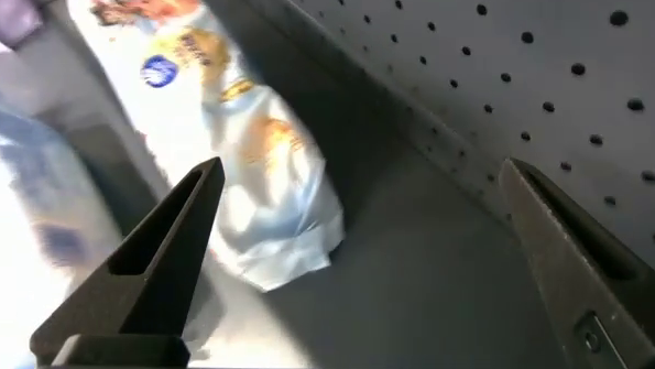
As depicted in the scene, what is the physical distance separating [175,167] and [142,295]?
0.107 meters

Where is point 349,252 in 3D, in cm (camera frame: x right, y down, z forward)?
(1.6, 4.8, 25.4)

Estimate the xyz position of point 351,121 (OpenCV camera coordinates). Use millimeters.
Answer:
(20, -53, 303)

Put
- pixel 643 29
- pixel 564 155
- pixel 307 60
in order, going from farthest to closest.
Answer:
1. pixel 307 60
2. pixel 564 155
3. pixel 643 29

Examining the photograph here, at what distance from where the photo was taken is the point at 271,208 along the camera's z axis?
160 millimetres

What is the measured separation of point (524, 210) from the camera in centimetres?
10.9

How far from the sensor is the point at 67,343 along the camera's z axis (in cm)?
6.3

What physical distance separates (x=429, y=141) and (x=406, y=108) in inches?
1.16

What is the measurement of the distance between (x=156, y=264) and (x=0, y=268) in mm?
129

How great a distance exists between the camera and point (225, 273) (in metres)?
0.253

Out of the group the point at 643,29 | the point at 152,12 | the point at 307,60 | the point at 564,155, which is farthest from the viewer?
the point at 307,60

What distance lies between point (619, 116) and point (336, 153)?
0.183 meters

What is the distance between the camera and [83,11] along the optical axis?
0.742ft

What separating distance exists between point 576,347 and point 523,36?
5.30 inches

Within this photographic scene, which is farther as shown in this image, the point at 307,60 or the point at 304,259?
the point at 307,60

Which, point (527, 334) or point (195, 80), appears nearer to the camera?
point (195, 80)

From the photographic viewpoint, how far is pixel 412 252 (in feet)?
0.828

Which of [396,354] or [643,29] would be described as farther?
[396,354]

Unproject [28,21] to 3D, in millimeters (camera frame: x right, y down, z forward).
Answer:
(-307, -167, 370)

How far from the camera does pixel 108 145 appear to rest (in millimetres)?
306

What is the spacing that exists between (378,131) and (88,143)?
246 millimetres

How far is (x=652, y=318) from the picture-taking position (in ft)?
0.223

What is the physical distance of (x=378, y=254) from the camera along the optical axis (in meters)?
0.252
